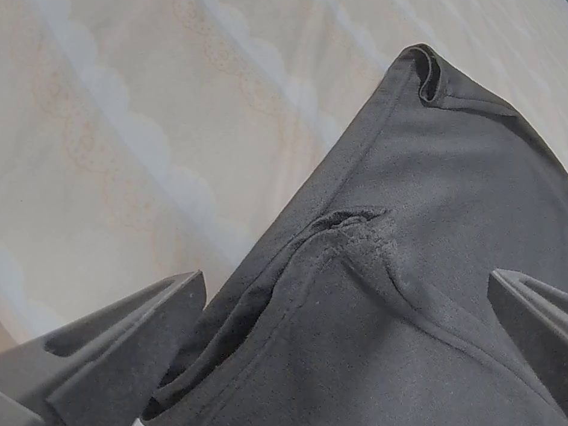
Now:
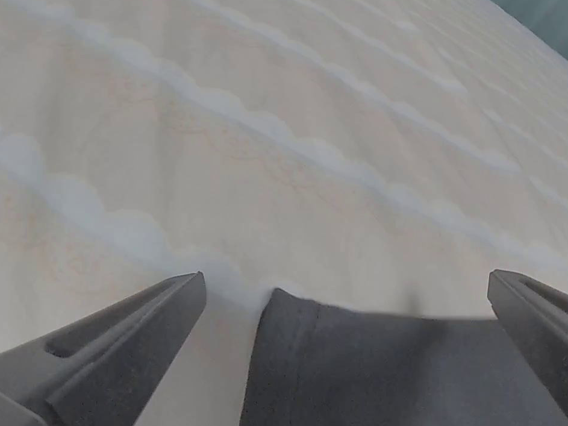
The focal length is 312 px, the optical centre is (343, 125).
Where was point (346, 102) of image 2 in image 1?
out of view
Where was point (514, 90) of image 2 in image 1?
[566, 68]
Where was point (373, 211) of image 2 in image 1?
[462, 32]
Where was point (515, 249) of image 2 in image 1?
[527, 104]
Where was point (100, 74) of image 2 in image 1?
out of view
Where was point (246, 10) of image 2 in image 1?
out of view
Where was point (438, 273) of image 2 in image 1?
[484, 71]
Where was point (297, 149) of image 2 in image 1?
out of view
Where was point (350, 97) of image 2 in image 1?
out of view
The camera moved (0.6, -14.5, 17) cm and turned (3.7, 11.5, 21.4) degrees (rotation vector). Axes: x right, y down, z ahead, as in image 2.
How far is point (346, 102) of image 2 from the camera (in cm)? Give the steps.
Same point in image 1: out of view, so can't triangulate
Estimated depth ≈ 20.1 cm
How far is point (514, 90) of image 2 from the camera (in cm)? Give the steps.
Same point in image 1: (566, 68)
Lens distortion: too large to triangulate
Estimated depth ≈ 39.8 cm
